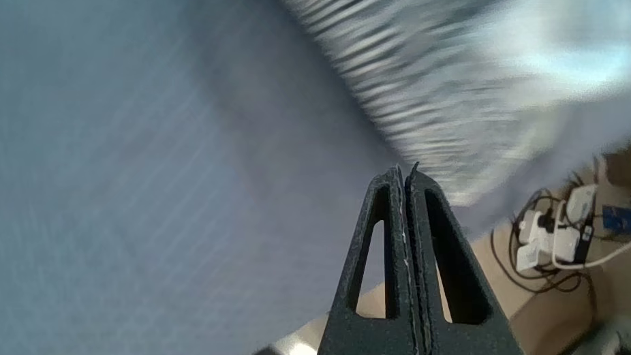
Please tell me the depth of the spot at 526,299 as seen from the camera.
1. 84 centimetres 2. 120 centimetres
2
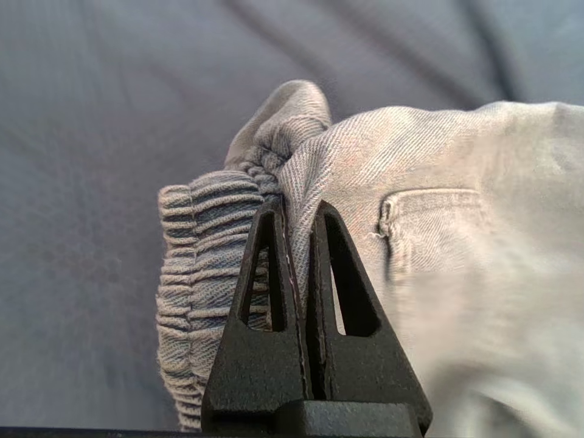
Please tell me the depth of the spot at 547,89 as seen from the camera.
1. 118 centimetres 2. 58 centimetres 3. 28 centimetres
2
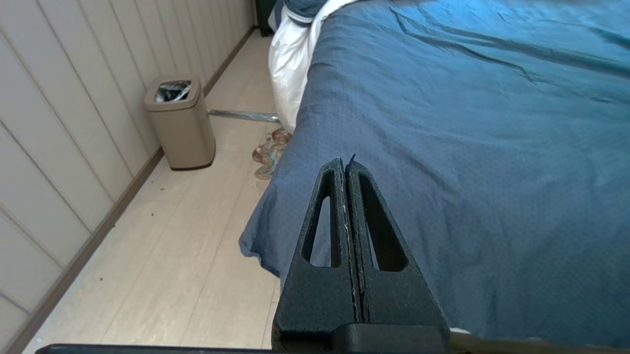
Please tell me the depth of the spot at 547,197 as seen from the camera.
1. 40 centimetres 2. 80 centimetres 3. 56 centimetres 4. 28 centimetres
1
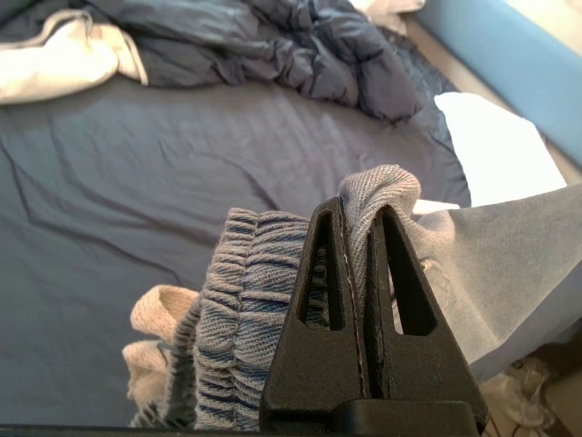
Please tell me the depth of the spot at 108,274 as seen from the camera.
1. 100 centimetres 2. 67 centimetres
2
